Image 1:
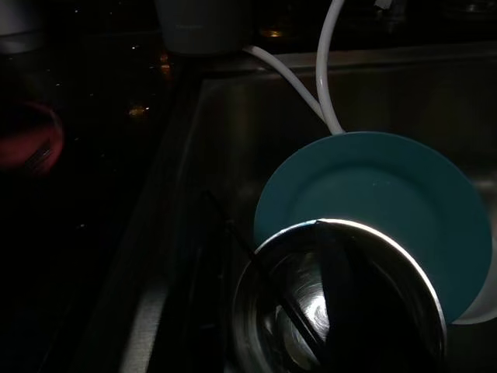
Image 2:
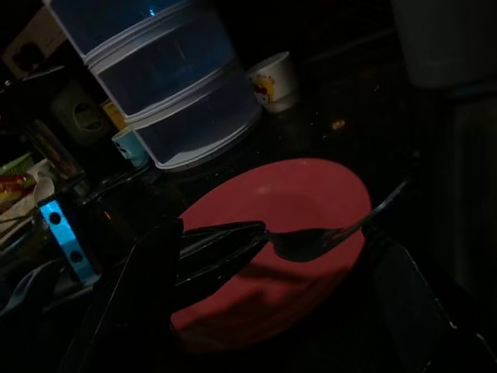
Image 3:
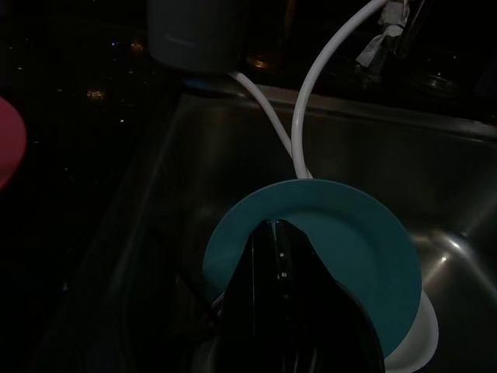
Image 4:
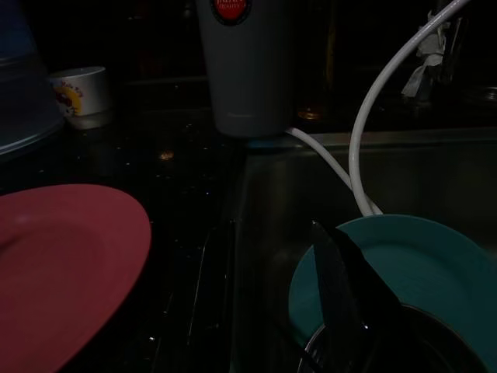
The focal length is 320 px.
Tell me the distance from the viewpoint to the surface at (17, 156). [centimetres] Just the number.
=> 42.1
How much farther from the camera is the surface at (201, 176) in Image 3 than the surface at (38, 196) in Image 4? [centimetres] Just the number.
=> 11.6
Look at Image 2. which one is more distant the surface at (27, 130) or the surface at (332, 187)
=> surface at (27, 130)
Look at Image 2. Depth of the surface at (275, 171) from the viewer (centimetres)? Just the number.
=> 35.6
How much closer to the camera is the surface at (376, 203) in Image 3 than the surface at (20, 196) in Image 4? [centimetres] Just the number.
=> 6.4
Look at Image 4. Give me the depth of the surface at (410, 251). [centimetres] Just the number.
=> 30.2
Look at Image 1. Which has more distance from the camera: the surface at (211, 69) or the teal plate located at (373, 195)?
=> surface at (211, 69)
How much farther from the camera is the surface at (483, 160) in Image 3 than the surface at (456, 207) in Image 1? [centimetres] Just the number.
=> 17.4
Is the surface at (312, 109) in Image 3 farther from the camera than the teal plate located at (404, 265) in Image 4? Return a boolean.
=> True
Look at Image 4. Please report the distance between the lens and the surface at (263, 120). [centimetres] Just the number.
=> 41.6
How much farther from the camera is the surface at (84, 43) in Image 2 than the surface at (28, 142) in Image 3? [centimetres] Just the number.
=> 28.5
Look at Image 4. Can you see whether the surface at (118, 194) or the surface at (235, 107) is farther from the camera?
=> surface at (235, 107)
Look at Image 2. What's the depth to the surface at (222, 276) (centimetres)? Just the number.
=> 19.1
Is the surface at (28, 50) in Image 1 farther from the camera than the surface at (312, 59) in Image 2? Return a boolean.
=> False
